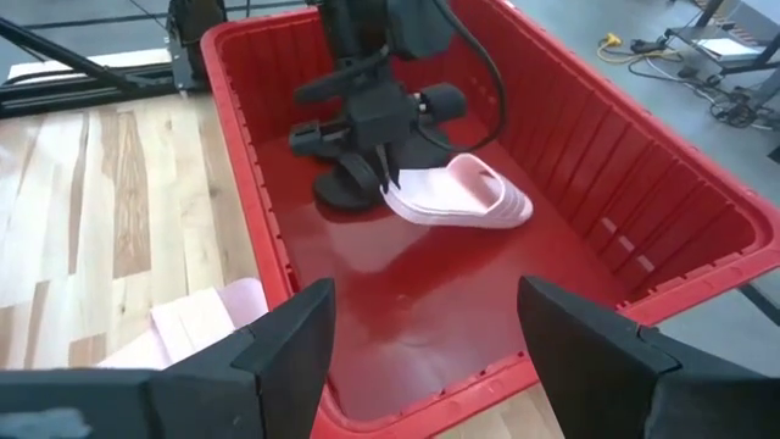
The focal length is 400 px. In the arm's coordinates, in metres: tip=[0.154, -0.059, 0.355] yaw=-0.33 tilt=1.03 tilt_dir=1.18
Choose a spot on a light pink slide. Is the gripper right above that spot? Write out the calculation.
Light pink slide: at (461, 195)
Where the gripper would land: (380, 425)
Gap right in the image ≈ 0.111 m
Gap up in the image ≈ 0.300 m
Image right, in the arm's axes = (cos(yaw), sin(yaw)) = (cos(-0.33), sin(-0.33)) = (0.946, -0.324)
Image up, in the arm's axes = (-sin(yaw), cos(yaw)) = (0.324, 0.946)
Move = gap right · image right + gap up · image up = 0.111 · (0.946, -0.324) + 0.300 · (0.324, 0.946) = (0.202, 0.248) m
Goal = tip + move = (0.154, -0.059) + (0.202, 0.248) = (0.356, 0.189) m
Distance to move = √(0.202² + 0.248²) = 0.320 m
Lined up (within 0.02 m)? 0.320 ≥ 0.02, so no
